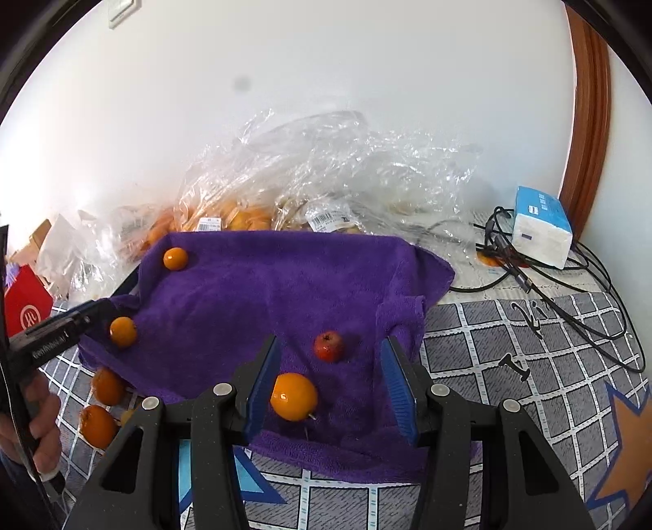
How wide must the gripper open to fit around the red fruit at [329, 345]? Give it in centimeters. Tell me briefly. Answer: The red fruit at [329, 345] is approximately 2.2 centimeters in width.
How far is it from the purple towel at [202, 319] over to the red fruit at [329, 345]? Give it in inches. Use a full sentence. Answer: The segment joining the purple towel at [202, 319] and the red fruit at [329, 345] has a length of 5.4 inches.
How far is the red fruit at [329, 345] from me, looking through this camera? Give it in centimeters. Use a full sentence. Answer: Along the camera's viewing axis, the red fruit at [329, 345] is 17.7 centimeters out.
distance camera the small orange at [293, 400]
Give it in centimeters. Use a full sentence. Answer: Along the camera's viewing axis, the small orange at [293, 400] is 14.0 centimeters out.
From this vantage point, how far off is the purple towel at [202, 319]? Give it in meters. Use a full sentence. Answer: The distance between the lens and the purple towel at [202, 319] is 0.228 meters.
